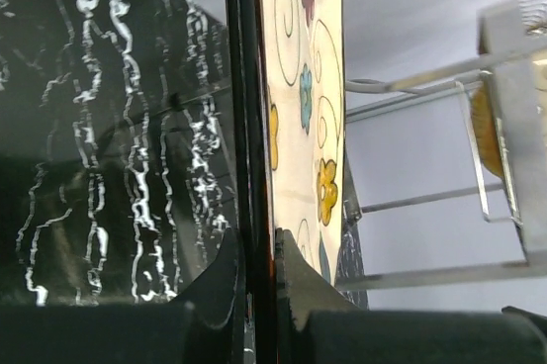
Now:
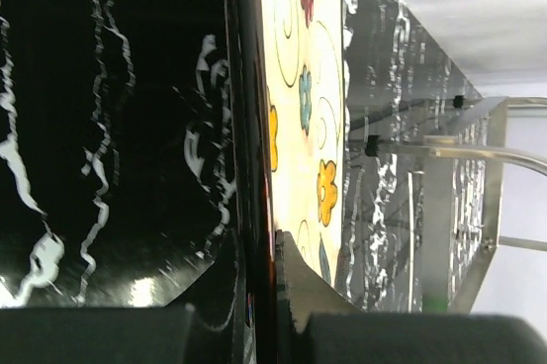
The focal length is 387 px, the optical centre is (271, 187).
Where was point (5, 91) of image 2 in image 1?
out of view
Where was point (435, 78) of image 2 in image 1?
hidden
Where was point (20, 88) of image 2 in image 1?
out of view
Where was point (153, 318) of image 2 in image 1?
on the gripper
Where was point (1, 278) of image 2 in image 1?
out of view
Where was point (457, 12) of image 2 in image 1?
hidden
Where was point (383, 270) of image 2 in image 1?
[220, 216]
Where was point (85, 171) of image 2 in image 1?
out of view
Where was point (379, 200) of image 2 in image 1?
[197, 149]
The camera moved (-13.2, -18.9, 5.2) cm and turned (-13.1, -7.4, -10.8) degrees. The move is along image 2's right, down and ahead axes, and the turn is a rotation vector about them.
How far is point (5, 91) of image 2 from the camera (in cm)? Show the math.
In image 1: out of view, so can't triangulate
Depth by eye ≈ 13.8 cm
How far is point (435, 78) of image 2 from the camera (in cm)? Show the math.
In image 1: hidden, so can't triangulate
Depth by eye ≈ 56.0 cm
